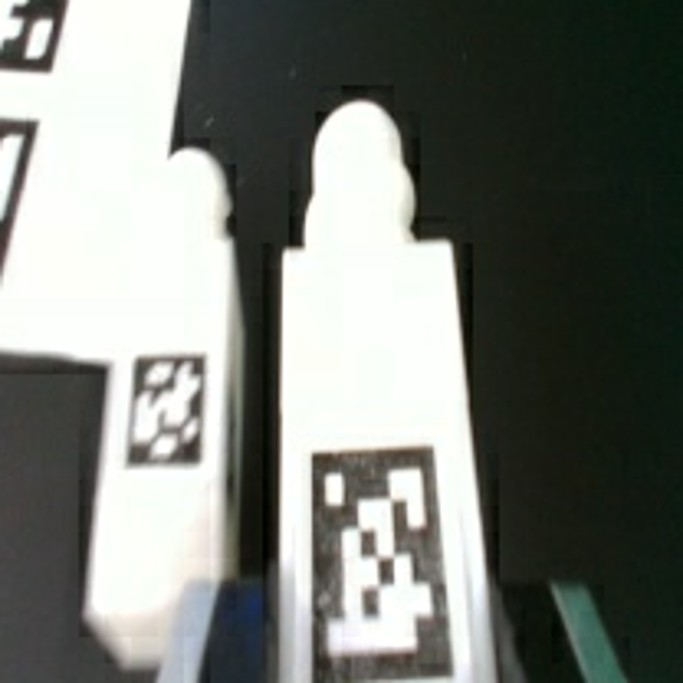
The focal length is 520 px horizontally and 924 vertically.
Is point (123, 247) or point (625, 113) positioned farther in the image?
point (625, 113)

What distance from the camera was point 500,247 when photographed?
180 millimetres

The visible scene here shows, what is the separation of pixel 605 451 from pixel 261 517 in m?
0.10

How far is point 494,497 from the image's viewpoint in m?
0.15

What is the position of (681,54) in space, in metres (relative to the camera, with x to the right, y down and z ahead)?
(0.148, -0.070, 0.224)

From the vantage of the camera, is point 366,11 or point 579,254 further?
point 366,11

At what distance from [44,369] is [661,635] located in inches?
7.31

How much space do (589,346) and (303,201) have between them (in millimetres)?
100

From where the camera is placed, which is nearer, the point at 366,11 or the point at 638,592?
the point at 638,592

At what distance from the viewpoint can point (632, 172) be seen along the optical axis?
0.20 m

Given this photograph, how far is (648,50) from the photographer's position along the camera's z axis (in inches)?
8.78

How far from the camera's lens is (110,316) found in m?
0.17

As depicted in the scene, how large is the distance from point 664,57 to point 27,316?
253mm

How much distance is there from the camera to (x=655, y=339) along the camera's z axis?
174 mm

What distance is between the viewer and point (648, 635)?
0.14m

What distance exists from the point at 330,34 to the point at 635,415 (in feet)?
0.46

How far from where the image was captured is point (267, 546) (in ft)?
0.48

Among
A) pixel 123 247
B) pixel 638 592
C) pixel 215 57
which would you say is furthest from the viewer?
pixel 215 57

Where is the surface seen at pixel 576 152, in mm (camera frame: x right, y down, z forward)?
(91, -41, 200)

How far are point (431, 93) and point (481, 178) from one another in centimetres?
3.0

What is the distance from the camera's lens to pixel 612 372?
6.64 inches

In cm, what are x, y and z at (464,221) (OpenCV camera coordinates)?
(4.4, -2.4, 18.3)

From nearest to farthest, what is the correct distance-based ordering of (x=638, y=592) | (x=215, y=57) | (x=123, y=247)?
(x=638, y=592) → (x=123, y=247) → (x=215, y=57)
